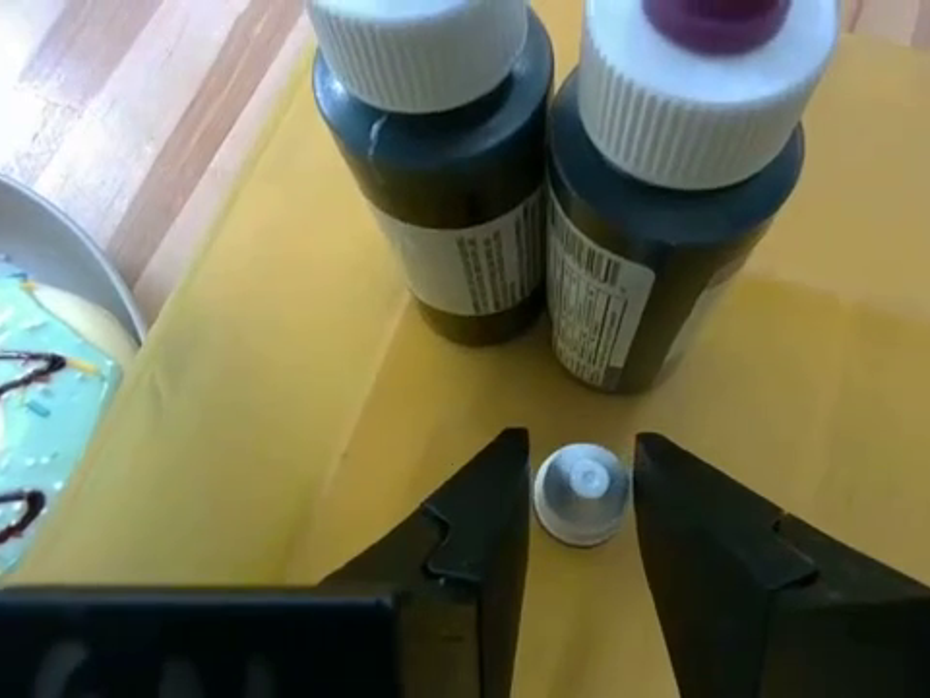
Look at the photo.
### To slide the small bottle at 675,132 toward the cap at 421,55, which way do I push it, left or right, from the camera's view?
left

### Laying a cloth over one half of the frame, right or left, which half leaves the small bottle at 675,132 covered?
right

